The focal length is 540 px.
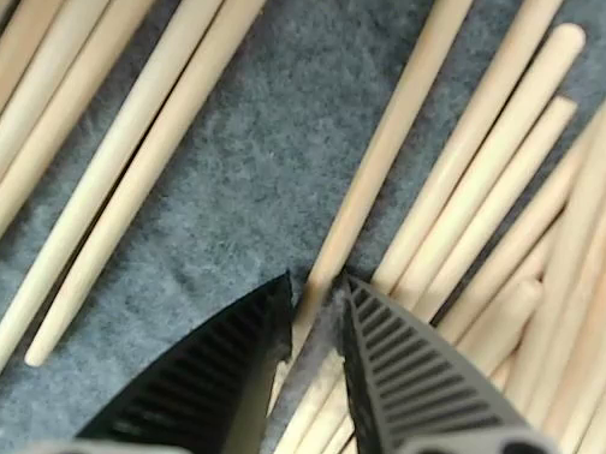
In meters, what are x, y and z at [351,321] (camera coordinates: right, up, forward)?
(0.010, -0.019, 0.110)

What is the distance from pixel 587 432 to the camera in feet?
0.43

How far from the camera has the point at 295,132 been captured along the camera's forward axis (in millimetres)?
106

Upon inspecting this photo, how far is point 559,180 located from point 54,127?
9.8 centimetres

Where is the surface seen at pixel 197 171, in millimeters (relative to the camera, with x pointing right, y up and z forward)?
(-21, 11, 111)

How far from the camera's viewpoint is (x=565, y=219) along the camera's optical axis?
0.351ft

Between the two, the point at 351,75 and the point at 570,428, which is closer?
the point at 351,75

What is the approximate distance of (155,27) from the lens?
0.10m

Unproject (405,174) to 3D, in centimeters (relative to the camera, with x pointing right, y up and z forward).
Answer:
(2.1, 1.1, 10.8)

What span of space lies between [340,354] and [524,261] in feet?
0.15

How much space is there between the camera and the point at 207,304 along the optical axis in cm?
12.7

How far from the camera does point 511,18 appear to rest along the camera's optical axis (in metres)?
0.09

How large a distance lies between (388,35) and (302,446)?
4.15 inches

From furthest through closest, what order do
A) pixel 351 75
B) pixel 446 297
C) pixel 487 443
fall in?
pixel 446 297
pixel 351 75
pixel 487 443

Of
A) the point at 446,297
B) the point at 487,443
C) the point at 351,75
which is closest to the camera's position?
the point at 487,443

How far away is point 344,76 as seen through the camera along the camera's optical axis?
0.10m

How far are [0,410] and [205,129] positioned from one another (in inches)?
3.98

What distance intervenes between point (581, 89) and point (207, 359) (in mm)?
84

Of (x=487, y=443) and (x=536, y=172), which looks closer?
(x=487, y=443)

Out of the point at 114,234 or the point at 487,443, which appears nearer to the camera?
the point at 487,443

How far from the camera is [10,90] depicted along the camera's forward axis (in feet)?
0.33

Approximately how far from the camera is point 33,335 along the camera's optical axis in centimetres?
13.6

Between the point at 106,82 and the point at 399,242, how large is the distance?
6.6cm
